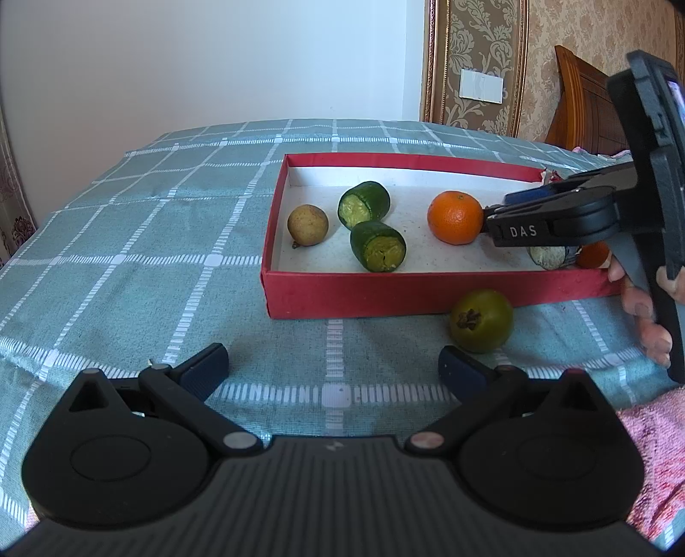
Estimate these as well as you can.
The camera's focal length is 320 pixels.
| closest between the surface at x=522, y=257 and the surface at x=405, y=101 | The surface at x=522, y=257. |
| distance between the surface at x=388, y=429 and the surface at x=522, y=257 | 17.8 centimetres. |
| the surface at x=388, y=429-the surface at x=558, y=291 closer to camera | The surface at x=388, y=429. |
